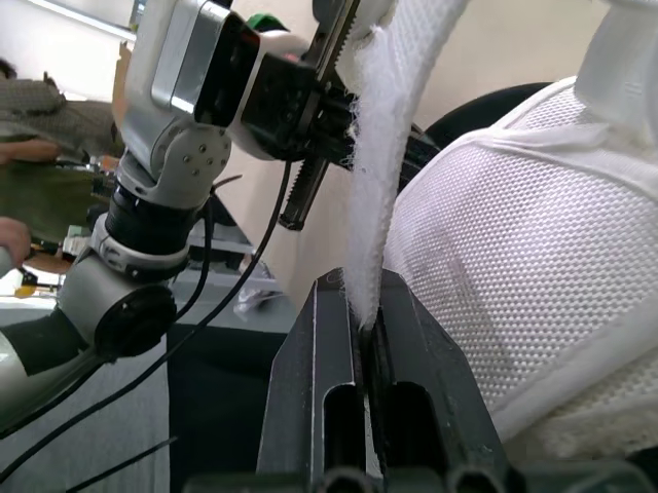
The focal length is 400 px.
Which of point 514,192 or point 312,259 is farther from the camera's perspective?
point 312,259

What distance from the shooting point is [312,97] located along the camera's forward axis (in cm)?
16.9

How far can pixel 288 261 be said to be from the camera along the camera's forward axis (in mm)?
313

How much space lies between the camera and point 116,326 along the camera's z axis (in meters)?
0.265

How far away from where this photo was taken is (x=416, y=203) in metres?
0.130

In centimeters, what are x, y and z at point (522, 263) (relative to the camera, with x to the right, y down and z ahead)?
(4.3, 0.3, 9.0)

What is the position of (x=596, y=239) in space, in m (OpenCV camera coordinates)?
(0.054, -0.002, 0.080)

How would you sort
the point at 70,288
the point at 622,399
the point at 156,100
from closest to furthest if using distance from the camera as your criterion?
the point at 622,399, the point at 156,100, the point at 70,288

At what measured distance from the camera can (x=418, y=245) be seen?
0.122m

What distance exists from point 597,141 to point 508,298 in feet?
0.143

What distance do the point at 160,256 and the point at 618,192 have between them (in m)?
0.259

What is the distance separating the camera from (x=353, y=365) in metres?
0.063

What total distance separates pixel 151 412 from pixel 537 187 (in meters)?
0.552

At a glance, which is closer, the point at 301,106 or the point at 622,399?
the point at 622,399

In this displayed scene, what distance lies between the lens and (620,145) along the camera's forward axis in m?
0.095

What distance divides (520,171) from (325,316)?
68 millimetres

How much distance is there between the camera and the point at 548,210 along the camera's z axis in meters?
0.091
